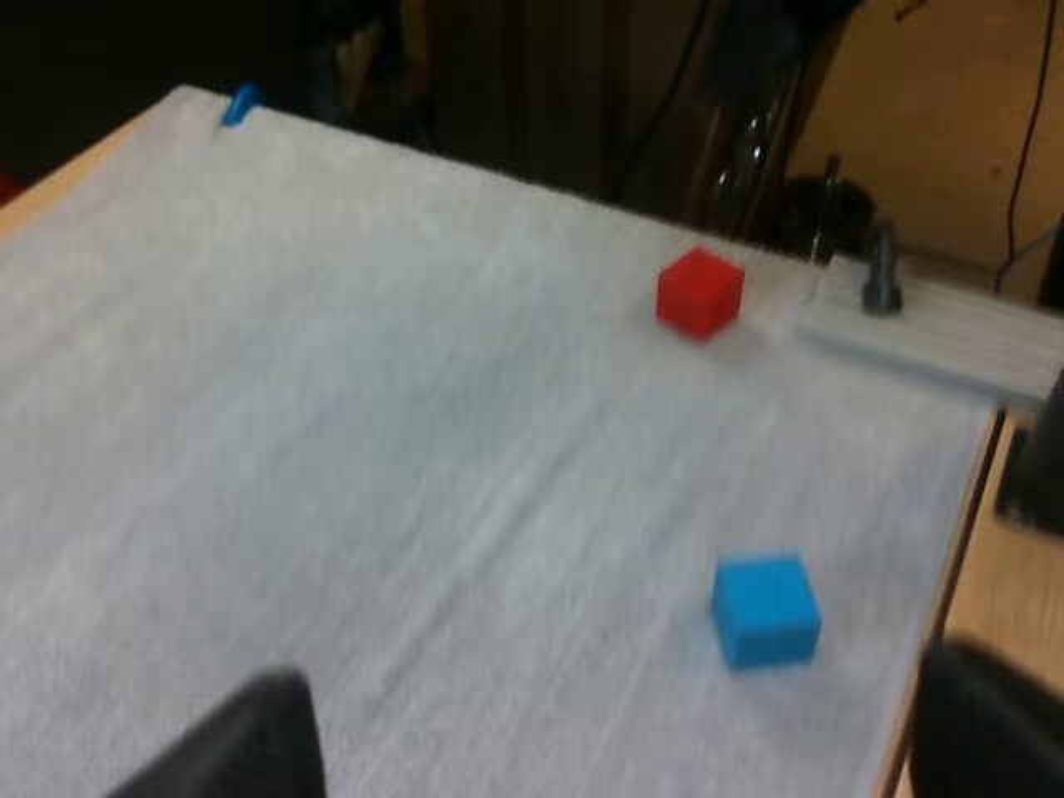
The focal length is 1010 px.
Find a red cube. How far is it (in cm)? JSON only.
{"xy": [699, 295], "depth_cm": 55.0}
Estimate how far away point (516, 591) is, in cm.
46.7
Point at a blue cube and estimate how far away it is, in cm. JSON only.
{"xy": [765, 610], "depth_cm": 42.8}
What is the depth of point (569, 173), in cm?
161.5
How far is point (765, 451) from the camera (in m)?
0.523
